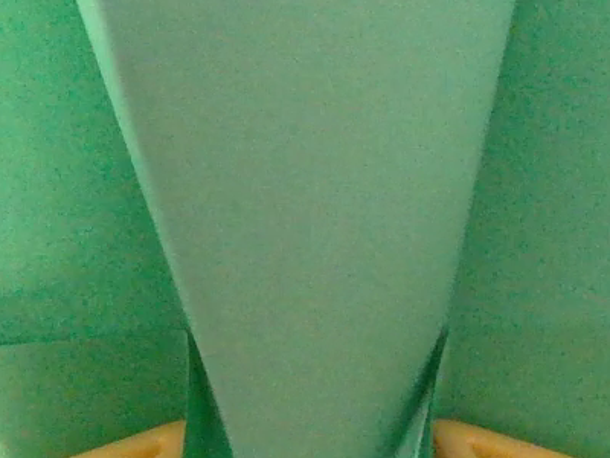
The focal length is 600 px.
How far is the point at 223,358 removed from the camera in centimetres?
7.4

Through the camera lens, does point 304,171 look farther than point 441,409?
No

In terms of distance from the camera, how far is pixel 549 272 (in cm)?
8.2

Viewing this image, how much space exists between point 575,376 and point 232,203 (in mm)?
56

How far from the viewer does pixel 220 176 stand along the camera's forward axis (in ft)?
0.209

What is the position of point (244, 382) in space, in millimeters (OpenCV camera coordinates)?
(-8, 19, 76)

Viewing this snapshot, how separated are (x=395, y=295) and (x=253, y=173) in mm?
28

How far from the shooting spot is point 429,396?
8.9 cm

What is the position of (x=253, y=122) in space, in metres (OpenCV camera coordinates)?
(-0.005, -0.011, 0.062)

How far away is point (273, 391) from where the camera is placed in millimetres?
77

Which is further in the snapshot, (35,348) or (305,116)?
(35,348)

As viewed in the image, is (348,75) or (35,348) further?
(35,348)

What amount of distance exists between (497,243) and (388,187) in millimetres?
20

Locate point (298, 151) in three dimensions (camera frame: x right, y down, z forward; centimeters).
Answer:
(-0.1, -0.8, 6.5)

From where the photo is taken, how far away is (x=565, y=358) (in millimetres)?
85

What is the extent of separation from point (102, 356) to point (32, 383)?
0.012 metres

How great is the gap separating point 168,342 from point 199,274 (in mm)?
21

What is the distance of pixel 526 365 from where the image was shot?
0.086 m

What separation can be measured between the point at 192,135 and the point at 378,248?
2.8cm

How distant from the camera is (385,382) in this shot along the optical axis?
0.278 feet

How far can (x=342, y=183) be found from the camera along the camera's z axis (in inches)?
2.73
